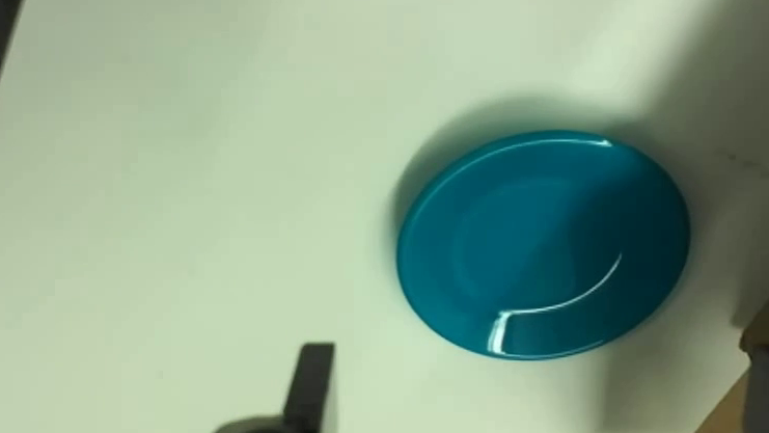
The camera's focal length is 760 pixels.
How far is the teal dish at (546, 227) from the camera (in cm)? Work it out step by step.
Real size ~ 10.0 cm
Opposite edges: (397, 269), (688, 221)
Apparent size = sqrt((688 - 397)**2 + (269 - 221)**2) = 295 px
Depth = focal length * real size / apparent size = 760 * 10.0 / 295 = 25.8 cm
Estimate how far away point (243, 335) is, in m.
0.313
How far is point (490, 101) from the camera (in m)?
0.247
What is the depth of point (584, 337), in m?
0.289
